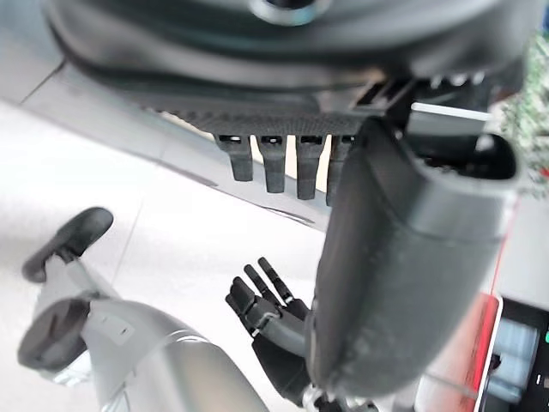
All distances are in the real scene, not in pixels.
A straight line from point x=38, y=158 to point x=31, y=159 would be 0.4 inches long.
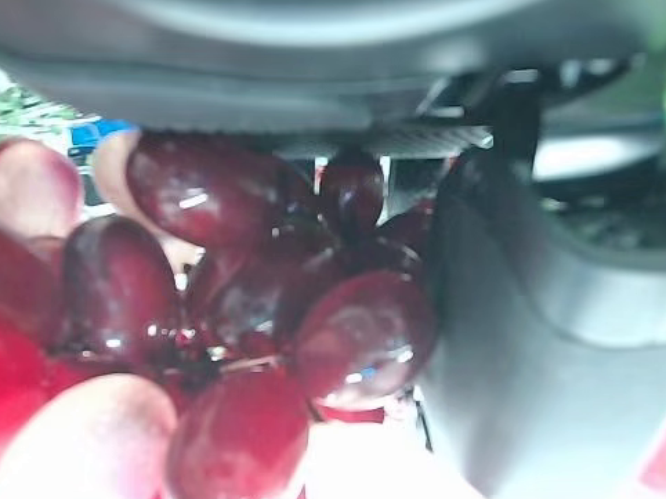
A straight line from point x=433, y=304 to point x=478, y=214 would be 0.7 inches long.
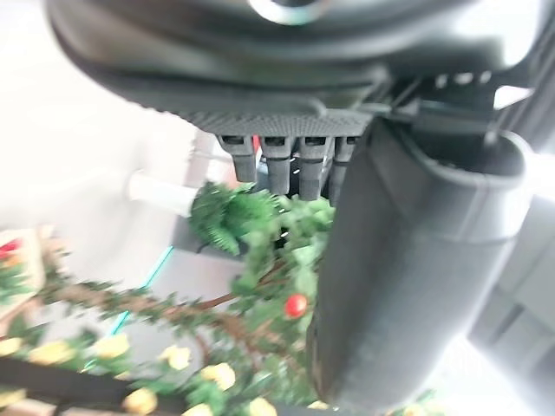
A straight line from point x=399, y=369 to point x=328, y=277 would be 1.2 inches long.
